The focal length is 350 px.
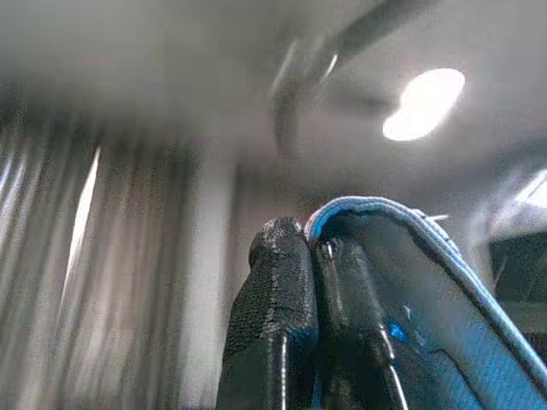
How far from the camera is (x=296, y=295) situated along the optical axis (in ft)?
0.20

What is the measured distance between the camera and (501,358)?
75 millimetres

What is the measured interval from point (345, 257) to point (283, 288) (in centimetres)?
1.9

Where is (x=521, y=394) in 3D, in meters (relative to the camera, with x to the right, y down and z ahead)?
(0.052, 0.039, 0.073)

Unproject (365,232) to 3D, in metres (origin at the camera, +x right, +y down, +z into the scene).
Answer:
(0.025, 0.007, 0.096)

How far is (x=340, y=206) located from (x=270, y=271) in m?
0.04

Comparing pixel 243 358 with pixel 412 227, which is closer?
pixel 243 358

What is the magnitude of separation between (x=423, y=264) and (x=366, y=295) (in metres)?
0.04

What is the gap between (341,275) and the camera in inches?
2.76

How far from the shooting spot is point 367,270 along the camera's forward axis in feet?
0.23

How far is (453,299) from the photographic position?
3.44 inches

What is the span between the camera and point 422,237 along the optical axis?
0.10 metres

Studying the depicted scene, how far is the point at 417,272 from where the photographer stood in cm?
9.3

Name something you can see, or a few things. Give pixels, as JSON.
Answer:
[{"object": "ceiling lamp", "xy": [425, 104]}]

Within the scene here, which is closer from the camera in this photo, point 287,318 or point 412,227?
point 287,318

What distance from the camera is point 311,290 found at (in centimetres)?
6.6

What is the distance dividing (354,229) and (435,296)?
2.7 centimetres
